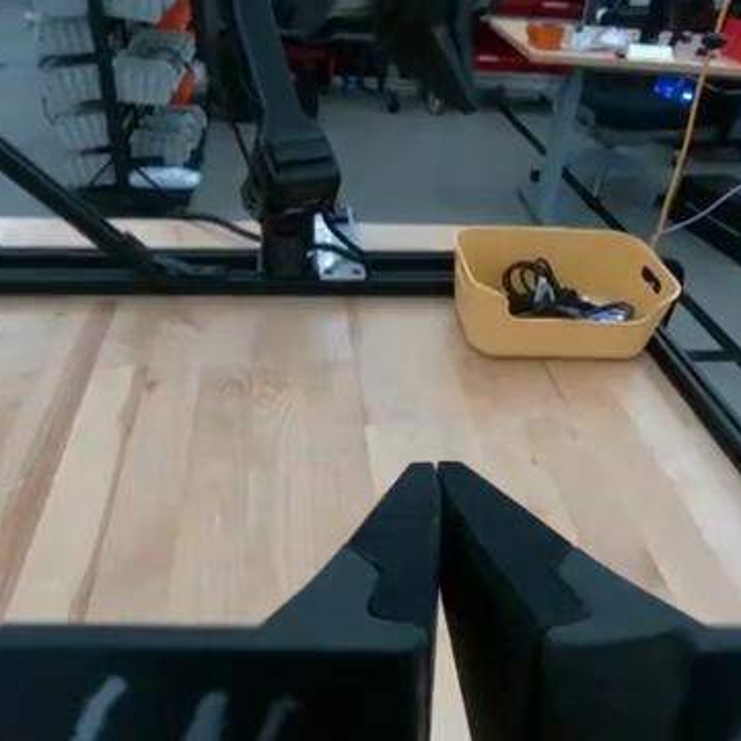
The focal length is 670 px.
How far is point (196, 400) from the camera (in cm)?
56.0
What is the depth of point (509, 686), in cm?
6.6
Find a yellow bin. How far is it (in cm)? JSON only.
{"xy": [604, 260], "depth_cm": 69.8}
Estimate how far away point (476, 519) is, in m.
0.082
